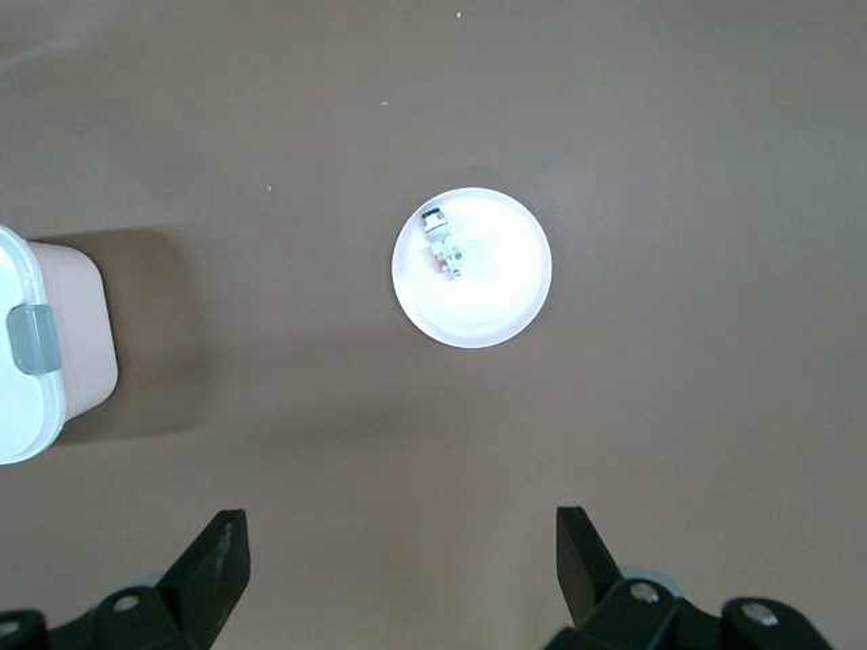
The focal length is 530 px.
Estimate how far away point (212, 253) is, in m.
0.629
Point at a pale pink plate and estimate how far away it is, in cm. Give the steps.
Position in the image: (512, 293)
Opposite edges: (392, 267), (552, 267)
Size in pixels = 552 - 392 = 160 px
True size ~ 18.6 cm
Distance = focal length * true size / size in pixels = 530 * 18.6 / 160 = 61.6 cm
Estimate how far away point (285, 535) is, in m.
0.669
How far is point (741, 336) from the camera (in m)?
0.624
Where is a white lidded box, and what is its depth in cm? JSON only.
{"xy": [76, 325], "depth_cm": 55.5}
